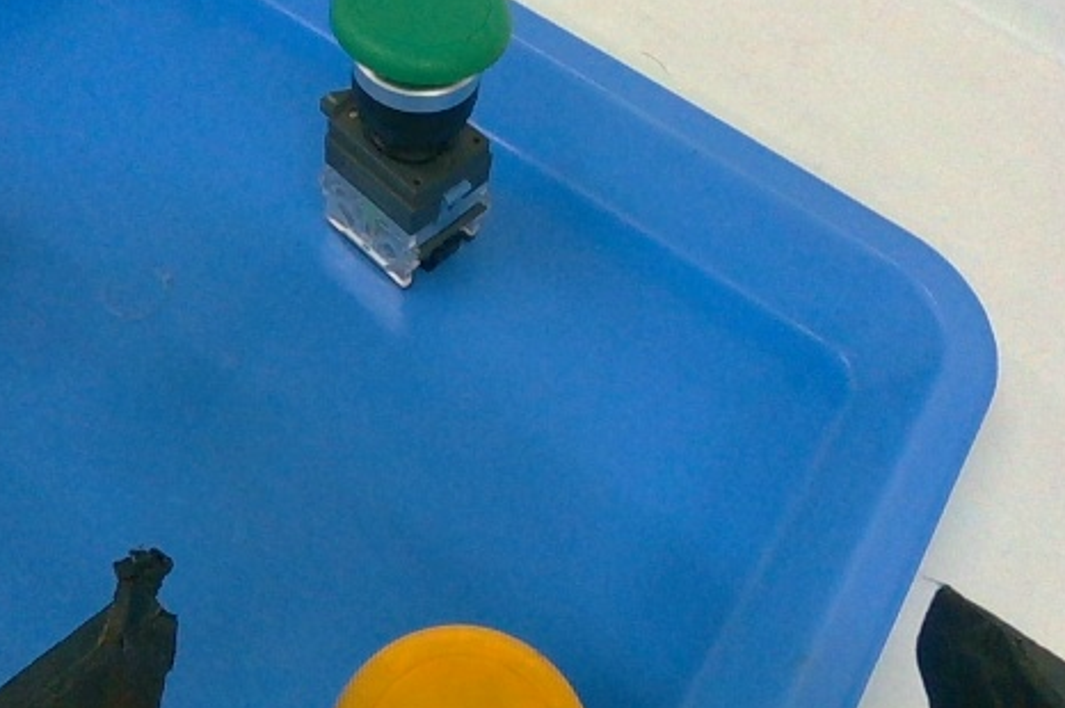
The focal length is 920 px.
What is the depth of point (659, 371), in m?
0.243
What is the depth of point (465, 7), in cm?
18.8
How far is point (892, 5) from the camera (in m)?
0.337
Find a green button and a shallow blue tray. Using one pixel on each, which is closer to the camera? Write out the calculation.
Green button: pixel (419, 17), depth ≈ 18.7 cm
Shallow blue tray: pixel (654, 437), depth ≈ 23.4 cm
Comparison: 18.7 < 23.4
Closer to the camera: green button
